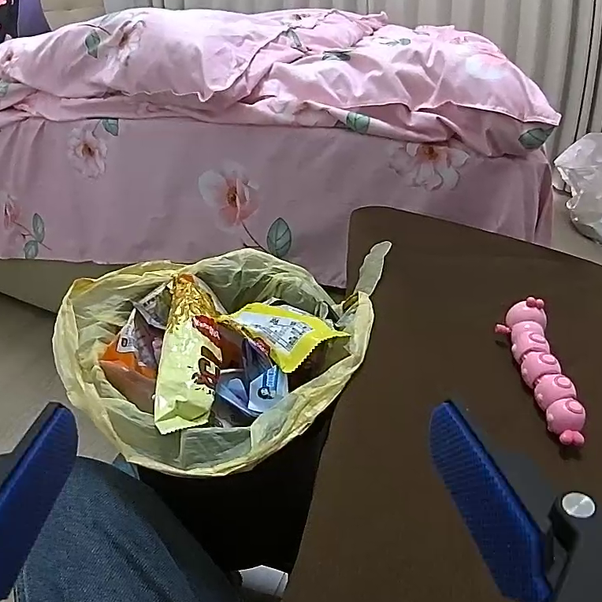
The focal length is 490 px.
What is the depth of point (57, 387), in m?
1.046
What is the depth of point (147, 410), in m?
0.357
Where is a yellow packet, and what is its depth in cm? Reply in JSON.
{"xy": [187, 381], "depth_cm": 33.2}
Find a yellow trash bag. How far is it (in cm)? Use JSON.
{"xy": [95, 310], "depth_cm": 41.2}
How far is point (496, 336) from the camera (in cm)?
38.0
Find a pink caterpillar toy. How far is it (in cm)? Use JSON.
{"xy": [524, 324], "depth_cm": 36.0}
